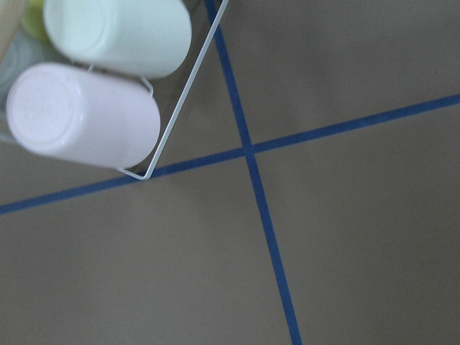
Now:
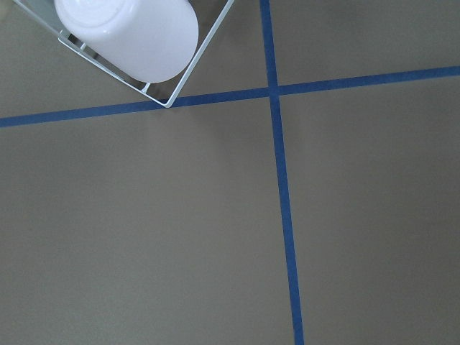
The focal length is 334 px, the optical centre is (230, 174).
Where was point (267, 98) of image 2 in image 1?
[243, 158]
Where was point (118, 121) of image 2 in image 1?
[100, 198]
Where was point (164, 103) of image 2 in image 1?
[143, 176]
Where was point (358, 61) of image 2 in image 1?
[327, 110]
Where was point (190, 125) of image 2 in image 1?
[171, 193]
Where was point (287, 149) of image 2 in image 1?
[269, 205]
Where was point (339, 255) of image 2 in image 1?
[338, 308]
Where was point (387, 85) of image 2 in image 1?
[359, 130]
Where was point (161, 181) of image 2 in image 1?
[148, 253]
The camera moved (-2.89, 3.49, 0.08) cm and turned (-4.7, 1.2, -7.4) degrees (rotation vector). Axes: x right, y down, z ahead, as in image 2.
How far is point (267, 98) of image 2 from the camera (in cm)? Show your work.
Match in image 1: (243, 158)
Lens distortion: small
With the camera's turn undone = (243, 158) rotated by (4.7, -1.2, 7.4) degrees = (240, 132)
Parallax in y = 132 − 98 = 34 px
Pixels from centre = 132 − 174 = -42 px
Depth = (focal length × move down − pixels from centre × move ahead) ÷ parallax = (334 × 3.49 − (-42) × 0.08) ÷ 34 = (1165.66 − (-3.36)) ÷ 34 = 1169.02 ÷ 34 = 34.4 cm
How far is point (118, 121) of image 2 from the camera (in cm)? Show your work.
Match in image 1: (100, 198)
Lens distortion: small
With the camera's turn undone = (100, 198) rotated by (4.7, -1.2, 7.4) degrees = (92, 153)
Parallax in y = 153 − 121 = 32 px
Pixels from centre = 153 − 174 = -21 px
Depth = (focal length × move down − pixels from centre × move ahead) ÷ parallax = (334 × 3.49 − (-21) × 0.08) ÷ 32 = (1165.66 − (-1.68)) ÷ 32 = 1167.34 ÷ 32 = 36.5 cm
